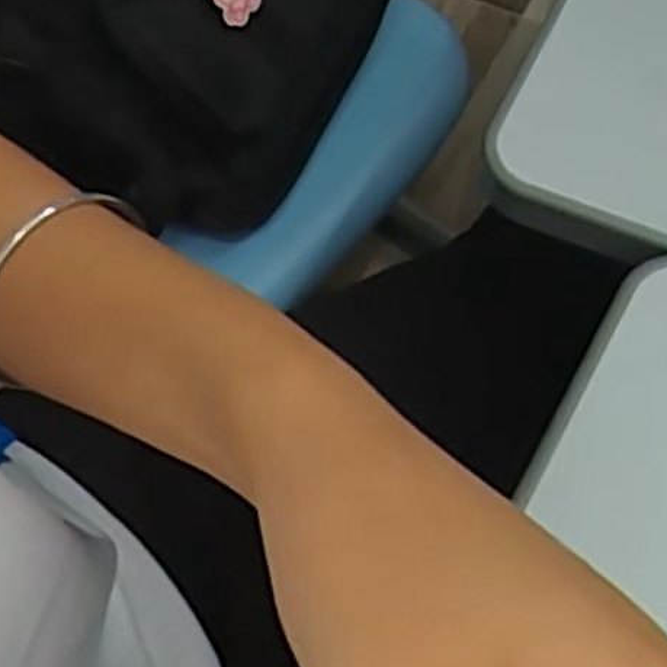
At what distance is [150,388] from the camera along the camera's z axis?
23.9 centimetres

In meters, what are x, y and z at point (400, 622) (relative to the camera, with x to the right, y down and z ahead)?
(0.012, 0.051, 0.180)

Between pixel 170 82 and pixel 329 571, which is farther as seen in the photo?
pixel 170 82

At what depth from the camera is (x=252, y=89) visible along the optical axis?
614 mm

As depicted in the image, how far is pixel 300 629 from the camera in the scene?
0.195 meters

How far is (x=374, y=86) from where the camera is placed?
70.3 centimetres

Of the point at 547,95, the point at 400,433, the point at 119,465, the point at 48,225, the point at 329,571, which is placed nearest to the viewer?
the point at 329,571

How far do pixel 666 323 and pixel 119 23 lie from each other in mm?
369

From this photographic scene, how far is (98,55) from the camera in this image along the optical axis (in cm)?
55.7

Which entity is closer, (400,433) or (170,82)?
(400,433)

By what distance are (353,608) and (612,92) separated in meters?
0.554

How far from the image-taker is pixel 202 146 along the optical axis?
60.4 cm

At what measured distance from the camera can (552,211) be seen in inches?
14.13

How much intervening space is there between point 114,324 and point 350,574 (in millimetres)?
96

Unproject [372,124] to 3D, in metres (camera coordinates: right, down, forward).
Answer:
(0.028, -0.152, 0.714)

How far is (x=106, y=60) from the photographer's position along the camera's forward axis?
56.0 centimetres

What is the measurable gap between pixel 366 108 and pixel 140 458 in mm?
318

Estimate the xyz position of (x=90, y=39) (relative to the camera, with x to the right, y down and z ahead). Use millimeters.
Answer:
(-135, -164, 551)

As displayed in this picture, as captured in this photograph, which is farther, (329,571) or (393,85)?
(393,85)

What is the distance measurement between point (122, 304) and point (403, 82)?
0.514m

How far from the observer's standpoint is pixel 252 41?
1.986 ft

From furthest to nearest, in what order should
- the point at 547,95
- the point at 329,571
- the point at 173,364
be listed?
1. the point at 547,95
2. the point at 173,364
3. the point at 329,571

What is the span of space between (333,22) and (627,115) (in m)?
0.214
